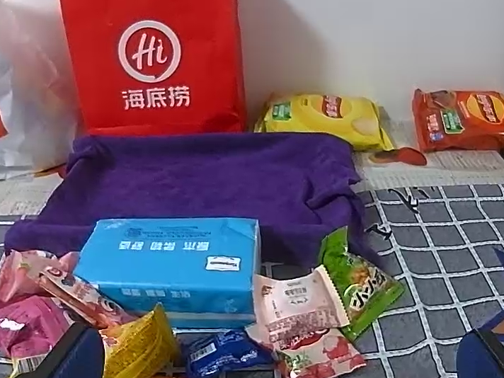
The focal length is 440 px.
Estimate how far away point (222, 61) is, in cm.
52.5
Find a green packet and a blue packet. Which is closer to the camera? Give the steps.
Green packet: pixel (360, 283), depth ≈ 35.0 cm
Blue packet: pixel (225, 354), depth ≈ 30.7 cm
Compare the depths: 30.7 < 35.0
Answer: blue packet
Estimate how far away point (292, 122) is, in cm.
58.9
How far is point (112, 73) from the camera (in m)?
0.532
